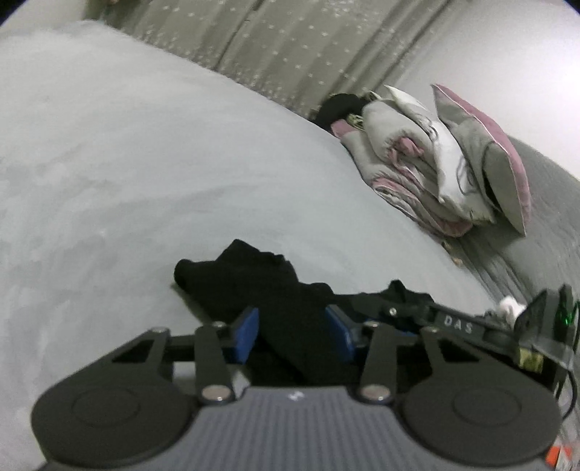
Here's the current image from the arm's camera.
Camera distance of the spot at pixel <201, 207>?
25.0 centimetres
